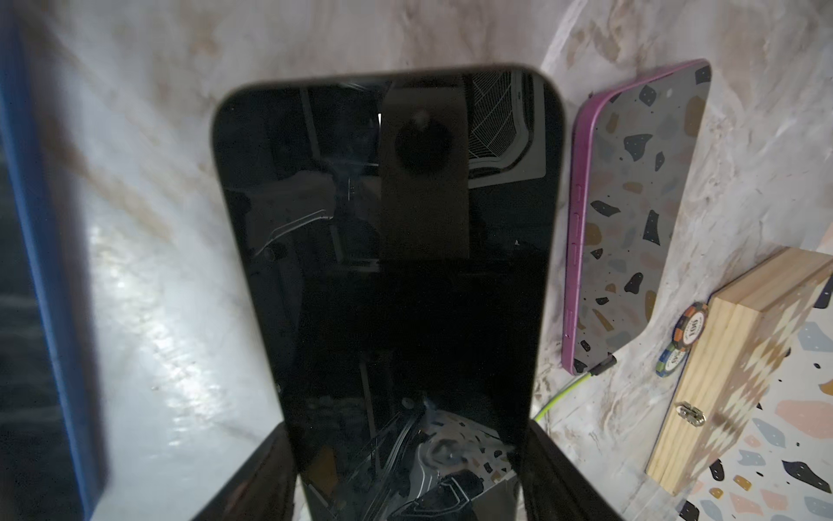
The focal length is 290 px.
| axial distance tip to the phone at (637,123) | 7 centimetres |
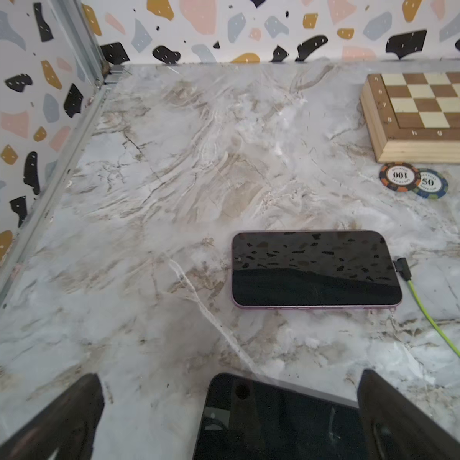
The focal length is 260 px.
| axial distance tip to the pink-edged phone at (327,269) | 13 centimetres |
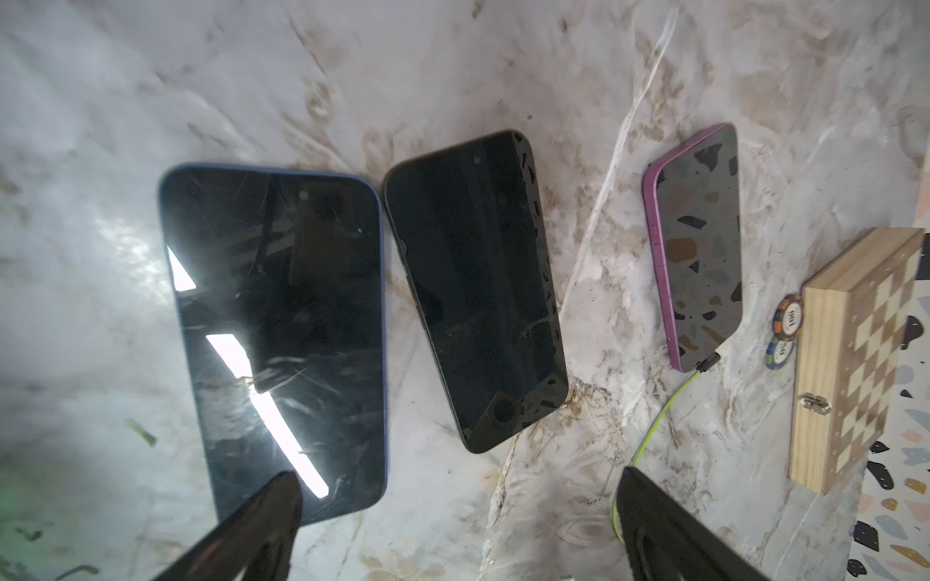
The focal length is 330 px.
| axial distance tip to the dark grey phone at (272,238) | 5 centimetres |
